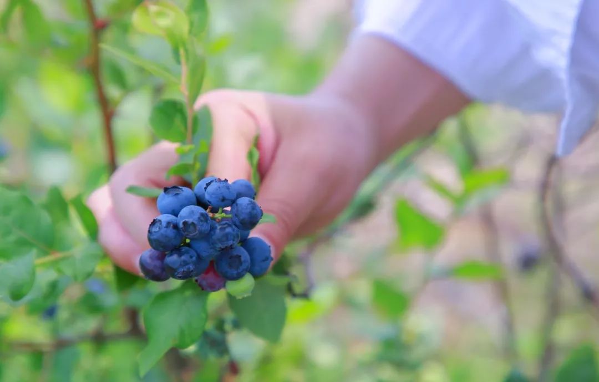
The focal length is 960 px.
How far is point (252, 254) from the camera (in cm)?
36.5
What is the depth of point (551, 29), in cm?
46.3
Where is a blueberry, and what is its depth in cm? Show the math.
Position in the image: (184, 263)
Opposite edges: (164, 262), (209, 263)
Size in pixels = √((209 - 164)² + (263 - 262)²) = 45 px
True size ≈ 1.6 cm
Depth = focal length · true size / size in pixels = 960 · 1.6 / 45 = 34.1 cm
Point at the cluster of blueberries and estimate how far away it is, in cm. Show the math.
Position in the image: (205, 235)
Opposite edges: (142, 253), (262, 216)
Size in pixels = √((262 - 142)² + (253 - 216)²) = 126 px
True size ≈ 4.6 cm
Depth = focal length · true size / size in pixels = 960 · 4.6 / 126 = 35.0 cm
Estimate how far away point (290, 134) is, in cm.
45.6
